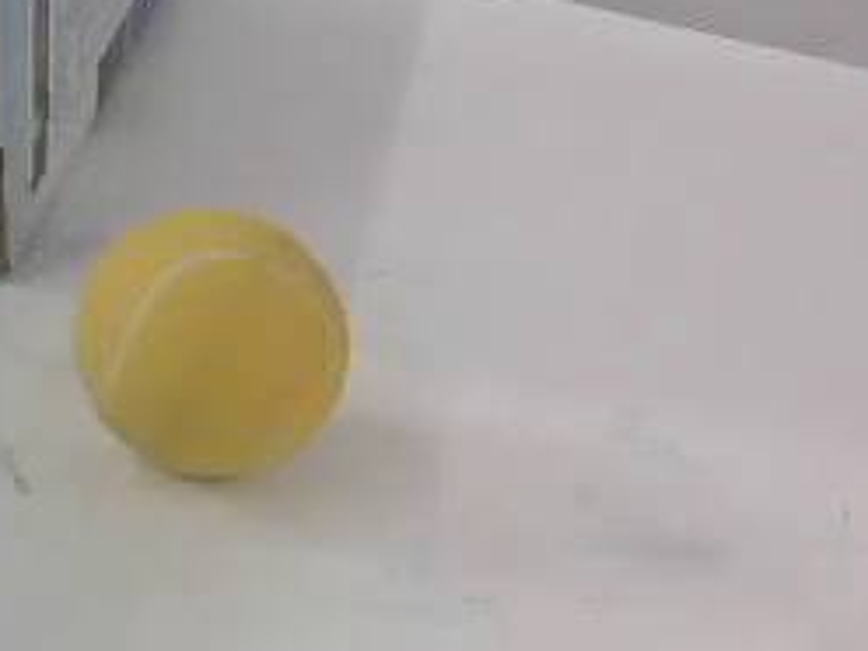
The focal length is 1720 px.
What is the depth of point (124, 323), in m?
0.375
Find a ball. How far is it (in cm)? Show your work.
Pixel: (215, 334)
Edge pixels: (78, 344), (348, 344)
Apparent span = 348 - 78 = 270 px
Physical span ≈ 5.9 cm
Depth = focal length * physical span / apparent span = 1720 * 5.9 / 270 = 37.6 cm
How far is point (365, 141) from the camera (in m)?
0.579
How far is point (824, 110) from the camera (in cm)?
70.7
